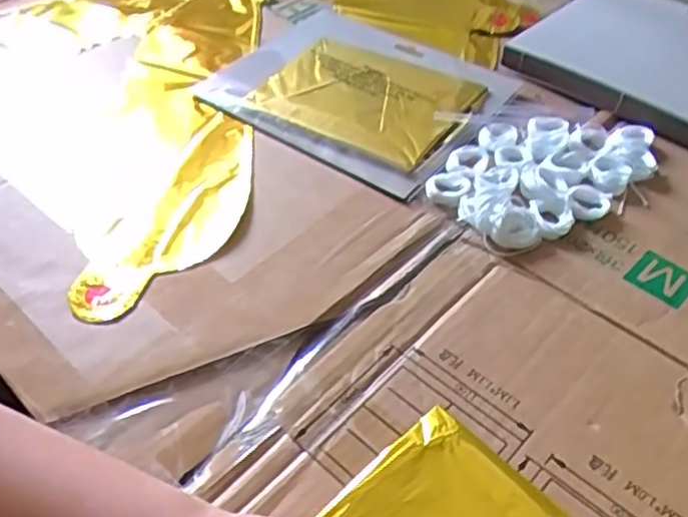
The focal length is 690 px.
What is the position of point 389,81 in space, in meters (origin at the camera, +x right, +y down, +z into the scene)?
(0.036, -0.139, 0.545)

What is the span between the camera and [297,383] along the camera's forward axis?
35.4cm

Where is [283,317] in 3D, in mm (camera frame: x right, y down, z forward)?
(-33, 32, 381)

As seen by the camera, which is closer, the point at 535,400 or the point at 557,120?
the point at 535,400

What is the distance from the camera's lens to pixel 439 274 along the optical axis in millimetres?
405

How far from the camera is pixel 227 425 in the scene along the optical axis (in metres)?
0.34

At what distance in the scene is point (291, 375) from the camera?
35.9 cm

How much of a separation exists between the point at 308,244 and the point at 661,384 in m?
0.21

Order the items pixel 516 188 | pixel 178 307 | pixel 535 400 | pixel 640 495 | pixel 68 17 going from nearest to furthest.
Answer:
pixel 640 495
pixel 535 400
pixel 178 307
pixel 516 188
pixel 68 17

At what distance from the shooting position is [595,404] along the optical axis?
0.34 metres

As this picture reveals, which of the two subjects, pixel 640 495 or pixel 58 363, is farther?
pixel 58 363

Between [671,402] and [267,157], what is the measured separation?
11.74 inches

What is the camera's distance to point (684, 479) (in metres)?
0.31

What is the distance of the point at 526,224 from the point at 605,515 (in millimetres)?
176

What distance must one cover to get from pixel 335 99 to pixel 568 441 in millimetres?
304

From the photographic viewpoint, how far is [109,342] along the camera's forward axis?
14.58 inches

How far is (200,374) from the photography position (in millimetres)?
356

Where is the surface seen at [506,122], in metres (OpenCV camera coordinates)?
(0.120, -0.100, 0.511)

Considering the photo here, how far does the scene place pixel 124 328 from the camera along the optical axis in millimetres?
376

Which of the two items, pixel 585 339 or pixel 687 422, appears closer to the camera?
pixel 687 422

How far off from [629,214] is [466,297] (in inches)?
5.24

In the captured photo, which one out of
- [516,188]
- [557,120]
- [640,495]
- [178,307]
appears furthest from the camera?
[557,120]

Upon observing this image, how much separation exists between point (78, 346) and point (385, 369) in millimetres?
163
